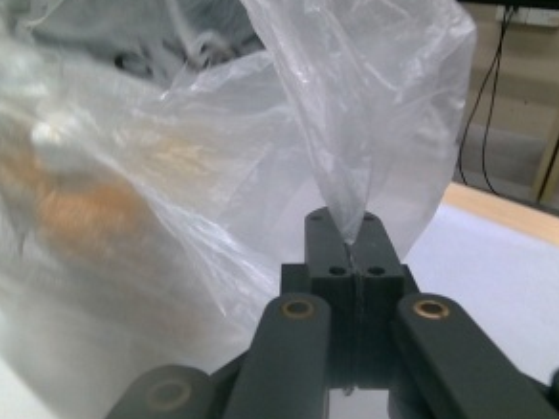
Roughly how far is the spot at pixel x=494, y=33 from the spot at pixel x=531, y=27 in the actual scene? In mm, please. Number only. 100
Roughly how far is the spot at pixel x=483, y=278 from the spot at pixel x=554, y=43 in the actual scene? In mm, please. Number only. 1209
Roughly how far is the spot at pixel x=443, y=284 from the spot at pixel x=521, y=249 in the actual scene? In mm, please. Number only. 83
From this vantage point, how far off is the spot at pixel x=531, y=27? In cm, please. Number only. 119.3
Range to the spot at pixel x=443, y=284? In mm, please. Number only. 315
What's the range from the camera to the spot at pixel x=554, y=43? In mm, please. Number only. 1179
